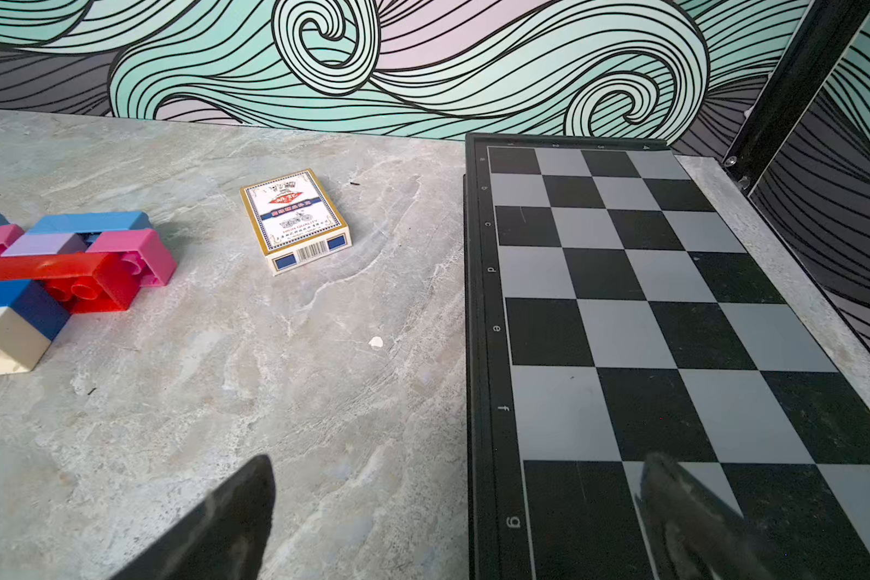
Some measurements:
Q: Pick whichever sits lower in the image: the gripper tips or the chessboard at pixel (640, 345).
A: the gripper tips
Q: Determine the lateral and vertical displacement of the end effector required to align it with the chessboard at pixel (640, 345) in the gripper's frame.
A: right: 0.093 metres, down: 0.029 metres
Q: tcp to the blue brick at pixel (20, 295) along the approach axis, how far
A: 0.106 metres
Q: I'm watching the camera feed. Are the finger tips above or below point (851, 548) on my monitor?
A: above
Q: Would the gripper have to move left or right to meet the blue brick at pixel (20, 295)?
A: left
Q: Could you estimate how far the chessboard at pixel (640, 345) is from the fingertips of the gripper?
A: 0.130 metres
